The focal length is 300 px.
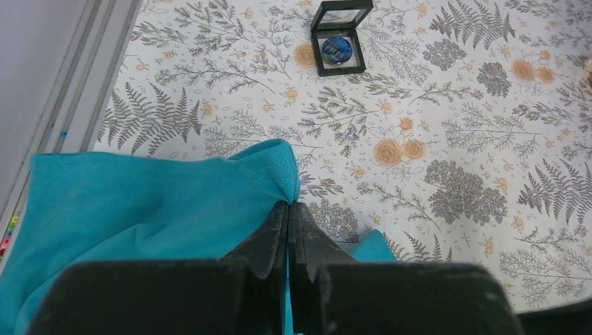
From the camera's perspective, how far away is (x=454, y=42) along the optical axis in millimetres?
479

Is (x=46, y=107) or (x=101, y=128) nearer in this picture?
(x=101, y=128)

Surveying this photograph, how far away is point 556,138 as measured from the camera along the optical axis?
46.3 centimetres

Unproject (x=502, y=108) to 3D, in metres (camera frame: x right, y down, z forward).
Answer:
(0.319, -0.097, 0.462)

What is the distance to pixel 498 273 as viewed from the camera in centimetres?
40.0

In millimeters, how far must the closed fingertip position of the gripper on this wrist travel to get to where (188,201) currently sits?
227

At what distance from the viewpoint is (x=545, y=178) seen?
44.4cm

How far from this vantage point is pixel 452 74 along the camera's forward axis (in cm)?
46.4

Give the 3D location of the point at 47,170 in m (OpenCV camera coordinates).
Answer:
(-0.289, 0.000, 0.343)

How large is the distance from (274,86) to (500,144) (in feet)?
1.142

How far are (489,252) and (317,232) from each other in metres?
0.408

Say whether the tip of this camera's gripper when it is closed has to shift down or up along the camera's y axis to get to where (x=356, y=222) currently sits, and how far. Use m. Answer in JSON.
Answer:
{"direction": "down", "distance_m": 0.048}

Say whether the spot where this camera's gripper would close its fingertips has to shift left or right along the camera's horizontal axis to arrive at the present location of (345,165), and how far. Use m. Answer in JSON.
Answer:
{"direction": "right", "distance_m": 0.066}

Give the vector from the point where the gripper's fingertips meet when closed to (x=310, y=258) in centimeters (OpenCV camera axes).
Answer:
(0.5, 0.4, -7.2)

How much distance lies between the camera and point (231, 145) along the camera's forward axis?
390 mm

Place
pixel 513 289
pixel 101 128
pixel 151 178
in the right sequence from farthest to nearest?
pixel 513 289 → pixel 101 128 → pixel 151 178

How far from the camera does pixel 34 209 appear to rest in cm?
33.2

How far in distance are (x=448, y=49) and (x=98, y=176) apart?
52.7 cm

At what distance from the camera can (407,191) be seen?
40.9cm

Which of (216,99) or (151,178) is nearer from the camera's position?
(151,178)

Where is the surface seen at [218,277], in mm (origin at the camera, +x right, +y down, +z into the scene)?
(-9, 11, 32)

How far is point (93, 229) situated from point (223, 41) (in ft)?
0.957

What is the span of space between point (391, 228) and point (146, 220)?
0.986ft

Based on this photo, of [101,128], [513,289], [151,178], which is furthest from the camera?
[513,289]

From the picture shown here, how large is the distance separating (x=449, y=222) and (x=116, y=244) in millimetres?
411

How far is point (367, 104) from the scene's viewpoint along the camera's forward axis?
1.416ft

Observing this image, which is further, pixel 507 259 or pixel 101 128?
pixel 507 259
